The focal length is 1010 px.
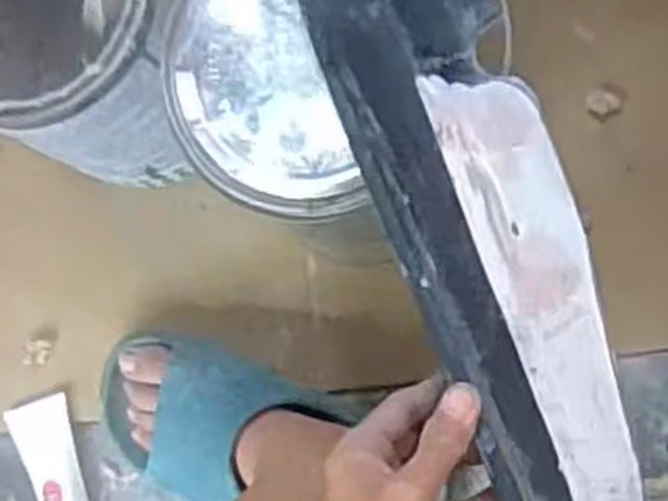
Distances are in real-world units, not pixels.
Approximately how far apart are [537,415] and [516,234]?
0.291 ft

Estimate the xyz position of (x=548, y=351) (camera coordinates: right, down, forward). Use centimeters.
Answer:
(10.3, 4.8, 48.1)

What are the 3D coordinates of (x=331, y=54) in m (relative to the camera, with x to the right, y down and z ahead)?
(0.000, -0.095, 0.520)

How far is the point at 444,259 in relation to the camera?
1.618 ft

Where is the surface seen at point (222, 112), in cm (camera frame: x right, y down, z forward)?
(-5.9, -7.2, 56.1)

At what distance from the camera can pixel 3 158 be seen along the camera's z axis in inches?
31.76

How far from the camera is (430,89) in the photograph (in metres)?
0.512

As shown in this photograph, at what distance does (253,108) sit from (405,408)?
18.6cm

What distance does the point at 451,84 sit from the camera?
51.5cm

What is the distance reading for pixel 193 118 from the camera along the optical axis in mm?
558

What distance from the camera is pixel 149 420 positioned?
2.414ft

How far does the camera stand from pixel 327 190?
0.540 metres

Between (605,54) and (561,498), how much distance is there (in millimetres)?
372

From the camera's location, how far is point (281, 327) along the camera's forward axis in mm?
756

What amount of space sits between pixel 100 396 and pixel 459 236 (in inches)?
14.61

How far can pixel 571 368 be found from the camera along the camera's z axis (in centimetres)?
48.0
